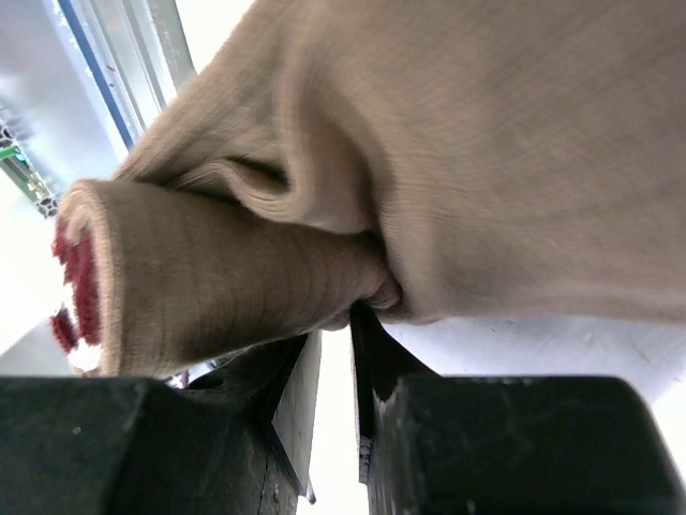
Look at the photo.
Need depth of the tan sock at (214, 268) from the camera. About 7.4cm
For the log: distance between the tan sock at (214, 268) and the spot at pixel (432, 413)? About 5.2cm
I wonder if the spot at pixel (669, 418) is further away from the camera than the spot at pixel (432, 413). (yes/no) Yes
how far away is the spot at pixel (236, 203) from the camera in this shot About 8.7cm
